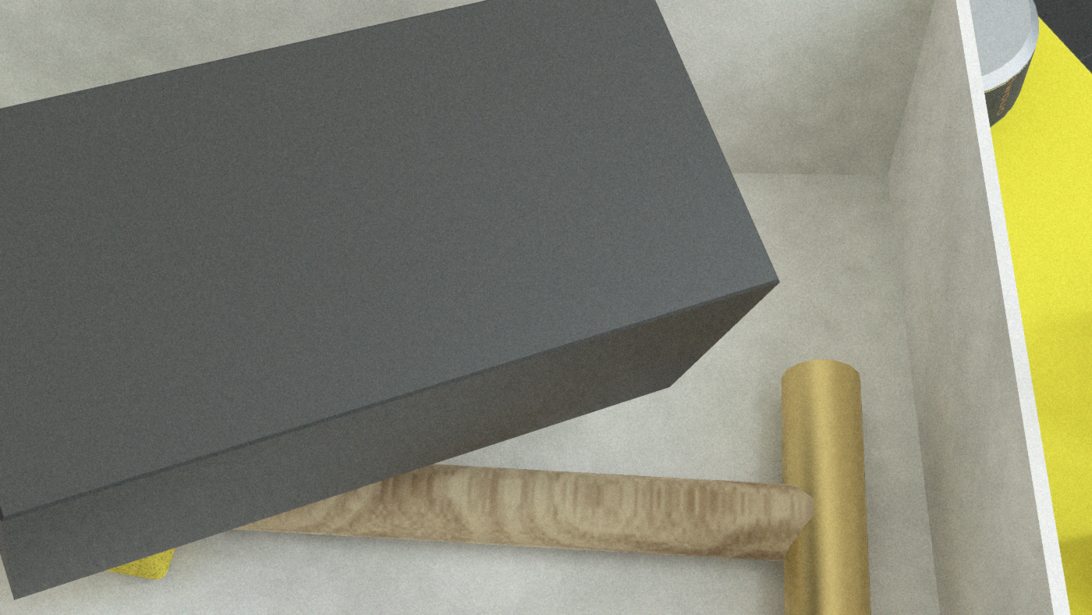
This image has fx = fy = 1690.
Camera distance of the surface at 473,534? (in centimeters) Answer in JSON.
Answer:
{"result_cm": 54.3}
Is it the surface at 689,244 or the surface at 632,512 that's closer to the camera? Answer in JSON.
Answer:
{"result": "surface at 689,244"}
So how far away from us is the surface at 1078,545 in this picture? (in centimeters) Answer in JSON.
Answer:
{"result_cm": 56.2}
So how far away from us is the surface at 142,68 in this picture? (in centimeters) Answer in JSON.
Answer:
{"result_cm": 60.3}
Estimate the distance that separates the surface at 473,534 and the surface at 689,244. (in centimeters) Answer in JSON.
Answer:
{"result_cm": 14.5}
how far is it the surface at 679,371 to the surface at 142,68
(in centimeters) Answer in JSON.
Answer:
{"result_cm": 23.0}
